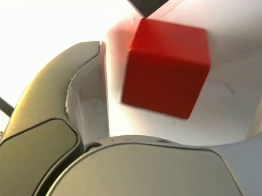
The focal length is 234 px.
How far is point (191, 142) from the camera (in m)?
0.197
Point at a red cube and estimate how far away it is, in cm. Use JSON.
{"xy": [167, 69], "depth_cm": 11.5}
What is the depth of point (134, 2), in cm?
14.4
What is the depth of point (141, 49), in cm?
11.7
